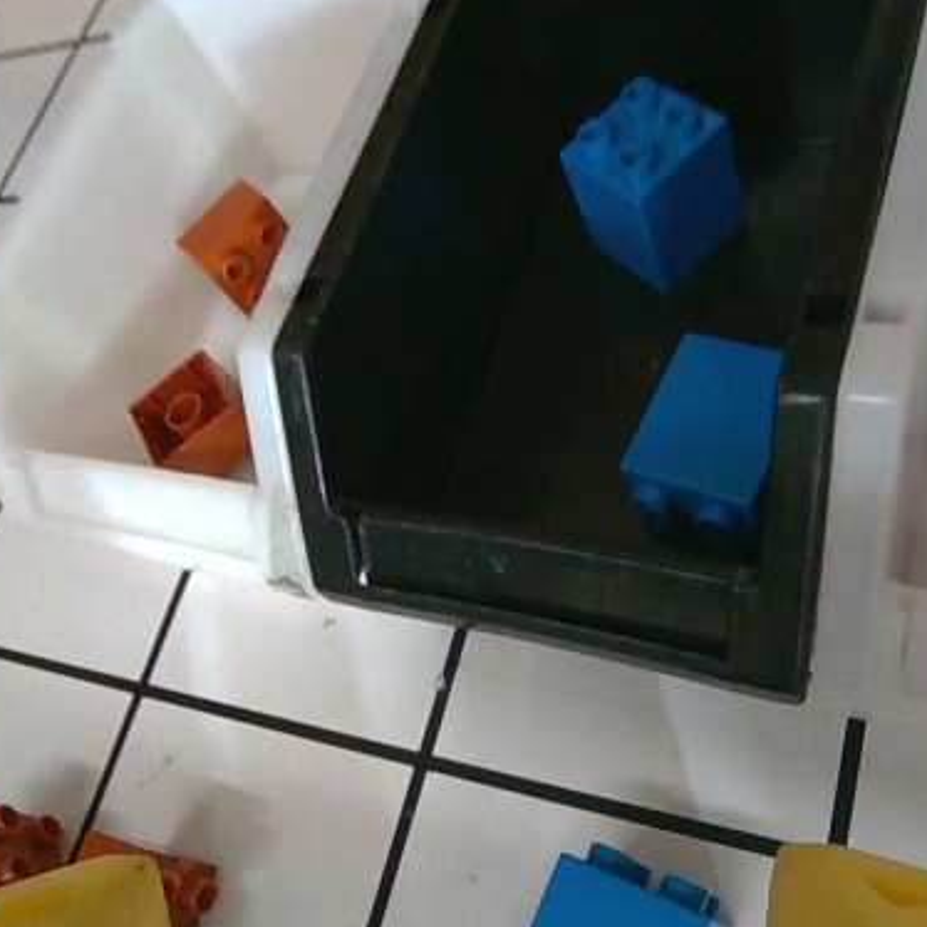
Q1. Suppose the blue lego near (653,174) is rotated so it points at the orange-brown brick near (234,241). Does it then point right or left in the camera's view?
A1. left

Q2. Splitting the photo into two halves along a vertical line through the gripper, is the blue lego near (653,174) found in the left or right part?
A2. right

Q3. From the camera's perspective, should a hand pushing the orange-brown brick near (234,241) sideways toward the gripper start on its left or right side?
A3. left

